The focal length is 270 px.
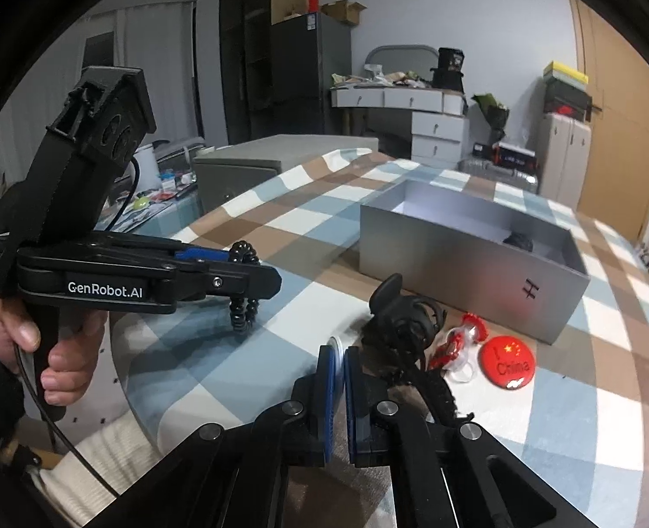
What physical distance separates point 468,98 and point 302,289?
2.07m

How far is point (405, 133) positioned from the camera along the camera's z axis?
1.94 metres

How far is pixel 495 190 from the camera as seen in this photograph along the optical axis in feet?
1.48

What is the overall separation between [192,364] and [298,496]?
4.37 inches

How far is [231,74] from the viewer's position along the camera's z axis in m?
2.13

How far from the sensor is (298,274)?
24.1 centimetres

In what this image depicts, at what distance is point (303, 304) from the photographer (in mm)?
207

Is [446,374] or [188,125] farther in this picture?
[188,125]

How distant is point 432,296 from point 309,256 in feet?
0.41

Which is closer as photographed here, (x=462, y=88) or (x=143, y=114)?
(x=143, y=114)

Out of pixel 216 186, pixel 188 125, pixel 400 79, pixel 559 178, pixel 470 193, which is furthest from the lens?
pixel 188 125

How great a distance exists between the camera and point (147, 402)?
13.1 cm

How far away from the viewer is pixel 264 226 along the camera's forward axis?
0.33m

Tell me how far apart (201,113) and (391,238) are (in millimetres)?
3341

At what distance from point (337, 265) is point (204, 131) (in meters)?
3.27

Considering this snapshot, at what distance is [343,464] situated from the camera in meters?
0.10

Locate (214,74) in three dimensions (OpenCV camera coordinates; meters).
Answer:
(-1.218, -2.080, 2.213)

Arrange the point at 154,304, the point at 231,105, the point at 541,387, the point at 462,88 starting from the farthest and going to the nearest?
the point at 231,105, the point at 462,88, the point at 541,387, the point at 154,304

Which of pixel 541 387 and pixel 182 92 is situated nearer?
pixel 541 387

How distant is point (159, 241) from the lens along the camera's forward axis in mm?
157

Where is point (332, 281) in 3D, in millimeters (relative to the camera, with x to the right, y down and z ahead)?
(7, 15, 230)

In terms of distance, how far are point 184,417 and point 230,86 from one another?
9.775 ft

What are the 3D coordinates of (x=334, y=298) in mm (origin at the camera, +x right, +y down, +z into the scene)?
(8, 27, 211)
